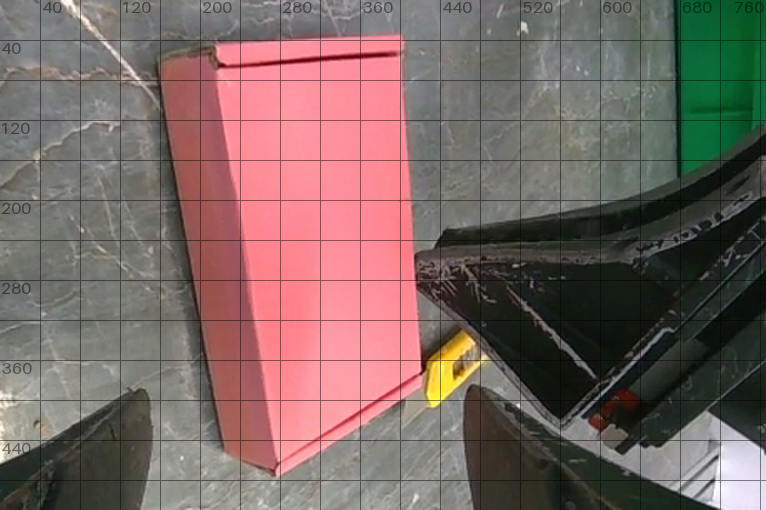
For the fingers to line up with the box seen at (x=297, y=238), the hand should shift 0.1 inches to the left.
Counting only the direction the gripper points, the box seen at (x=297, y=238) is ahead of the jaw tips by 2.6 inches.
